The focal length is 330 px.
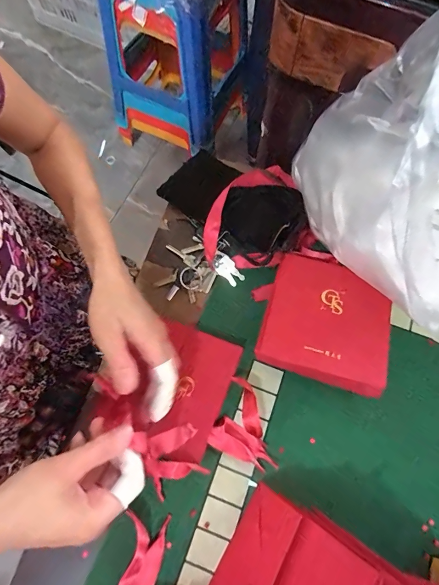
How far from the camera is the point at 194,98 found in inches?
34.46

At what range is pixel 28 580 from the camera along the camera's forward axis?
34.0cm

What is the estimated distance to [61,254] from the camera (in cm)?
40.5

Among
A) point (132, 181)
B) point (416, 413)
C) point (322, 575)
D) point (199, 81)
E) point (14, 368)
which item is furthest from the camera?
point (132, 181)

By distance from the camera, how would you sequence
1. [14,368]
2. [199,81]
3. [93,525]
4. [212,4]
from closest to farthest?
[93,525], [14,368], [212,4], [199,81]

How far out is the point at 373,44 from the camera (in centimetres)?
31.9

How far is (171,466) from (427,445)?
0.30 meters

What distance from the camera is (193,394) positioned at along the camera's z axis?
390mm

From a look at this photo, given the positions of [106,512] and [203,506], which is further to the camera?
[203,506]

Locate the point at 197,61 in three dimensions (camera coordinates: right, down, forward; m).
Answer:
(-0.054, -0.566, 0.796)

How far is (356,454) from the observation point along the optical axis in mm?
385

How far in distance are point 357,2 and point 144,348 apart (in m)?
0.39

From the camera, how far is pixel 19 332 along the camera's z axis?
32.4cm

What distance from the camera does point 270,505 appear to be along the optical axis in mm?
345

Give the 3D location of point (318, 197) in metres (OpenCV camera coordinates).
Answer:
(0.111, -0.106, 0.362)

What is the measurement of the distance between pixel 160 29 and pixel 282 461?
0.91 m

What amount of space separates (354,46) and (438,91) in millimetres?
181

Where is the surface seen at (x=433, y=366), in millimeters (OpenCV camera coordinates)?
(269, 92, 409)

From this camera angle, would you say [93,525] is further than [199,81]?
No

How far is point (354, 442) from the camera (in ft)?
1.27

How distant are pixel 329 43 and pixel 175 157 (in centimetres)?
85.1

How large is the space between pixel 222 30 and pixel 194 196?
33.01 inches

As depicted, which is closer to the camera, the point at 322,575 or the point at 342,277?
the point at 322,575
